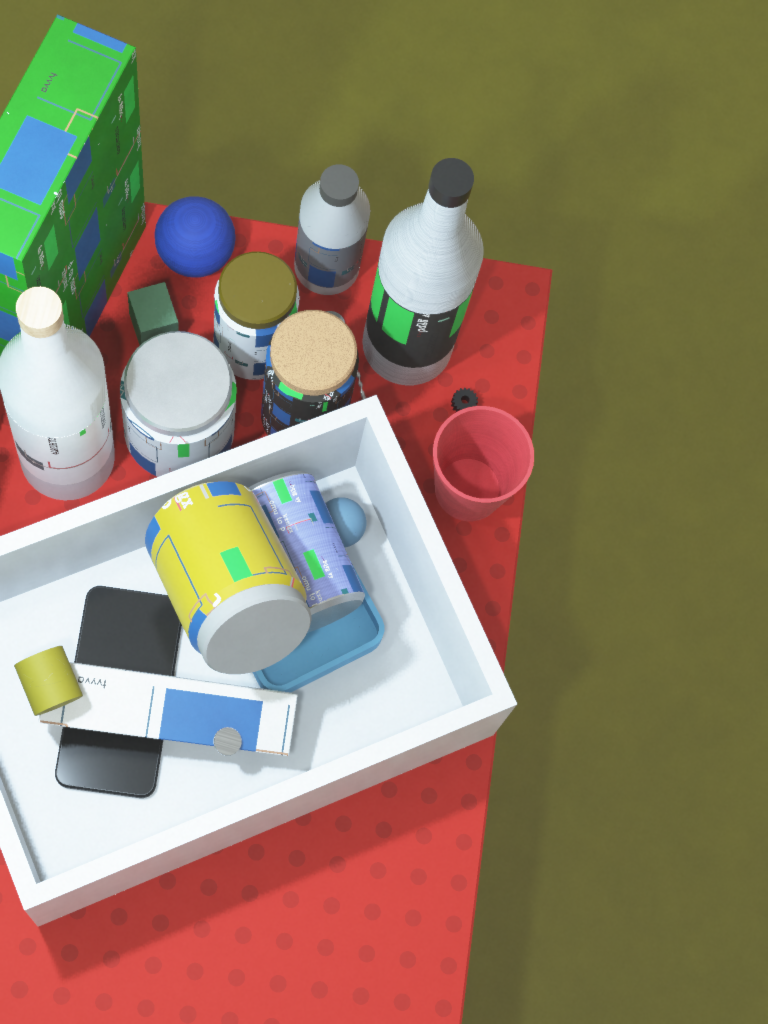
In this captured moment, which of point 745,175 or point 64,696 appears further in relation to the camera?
point 745,175

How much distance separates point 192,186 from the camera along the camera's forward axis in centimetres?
237.3

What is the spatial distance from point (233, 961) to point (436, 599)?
12.34 inches

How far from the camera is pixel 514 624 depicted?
2.24 meters

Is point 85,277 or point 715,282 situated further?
point 715,282

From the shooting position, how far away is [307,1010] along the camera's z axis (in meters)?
1.46

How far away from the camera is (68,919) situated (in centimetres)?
146.1

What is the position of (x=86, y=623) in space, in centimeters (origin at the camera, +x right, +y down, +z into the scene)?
(-23.3, 8.7, 151.9)

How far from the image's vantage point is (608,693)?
7.314ft

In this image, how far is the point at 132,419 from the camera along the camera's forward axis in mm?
1482

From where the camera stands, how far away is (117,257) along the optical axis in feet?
5.19

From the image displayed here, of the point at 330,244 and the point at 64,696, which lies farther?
the point at 330,244

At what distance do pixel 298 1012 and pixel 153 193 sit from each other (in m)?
1.21

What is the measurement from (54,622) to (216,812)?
24.1 cm

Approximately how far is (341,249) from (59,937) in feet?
1.90

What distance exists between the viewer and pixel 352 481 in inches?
62.33

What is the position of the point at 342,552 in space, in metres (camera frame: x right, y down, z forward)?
(-0.032, 0.031, 1.473)
